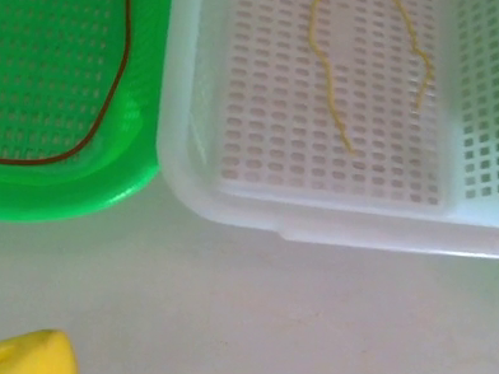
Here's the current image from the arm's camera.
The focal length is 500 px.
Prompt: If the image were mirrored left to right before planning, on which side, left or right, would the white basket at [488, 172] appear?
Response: left

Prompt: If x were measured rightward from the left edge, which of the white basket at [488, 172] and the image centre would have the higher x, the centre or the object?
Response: the object

